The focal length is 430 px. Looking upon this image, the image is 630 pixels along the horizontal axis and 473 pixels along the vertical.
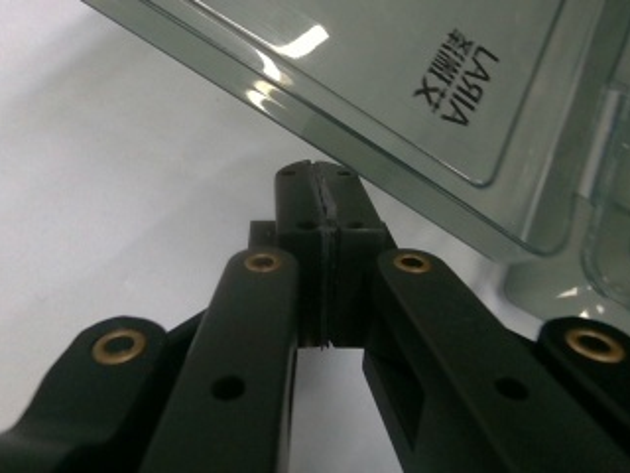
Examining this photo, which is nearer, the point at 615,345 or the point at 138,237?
the point at 615,345

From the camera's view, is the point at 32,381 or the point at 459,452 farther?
the point at 32,381

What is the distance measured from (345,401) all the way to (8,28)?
0.138m

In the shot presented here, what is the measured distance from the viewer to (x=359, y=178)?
0.116 m

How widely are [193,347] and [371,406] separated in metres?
0.059

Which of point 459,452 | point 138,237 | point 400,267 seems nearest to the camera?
point 459,452

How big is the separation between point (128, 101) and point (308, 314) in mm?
78

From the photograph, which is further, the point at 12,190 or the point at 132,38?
the point at 132,38

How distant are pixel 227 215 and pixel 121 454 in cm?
7.0

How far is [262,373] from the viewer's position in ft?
0.182

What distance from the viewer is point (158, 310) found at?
100mm

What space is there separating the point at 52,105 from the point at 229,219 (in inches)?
2.30

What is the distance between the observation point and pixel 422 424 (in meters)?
0.066

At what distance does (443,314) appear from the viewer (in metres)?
0.069

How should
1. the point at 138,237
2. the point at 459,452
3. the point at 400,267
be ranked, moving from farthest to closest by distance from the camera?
the point at 138,237 > the point at 400,267 > the point at 459,452

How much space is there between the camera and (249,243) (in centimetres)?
10.4

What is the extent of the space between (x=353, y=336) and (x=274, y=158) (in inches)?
2.12

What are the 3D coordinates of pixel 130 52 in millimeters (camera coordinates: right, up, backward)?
(-54, 54, -121)

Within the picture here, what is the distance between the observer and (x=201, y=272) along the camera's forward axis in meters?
0.105

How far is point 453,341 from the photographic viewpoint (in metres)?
0.063

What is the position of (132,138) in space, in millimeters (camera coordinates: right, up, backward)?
(-50, 27, -113)

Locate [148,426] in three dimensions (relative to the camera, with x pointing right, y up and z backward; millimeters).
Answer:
(-22, -26, -56)

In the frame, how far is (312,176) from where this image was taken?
0.361ft
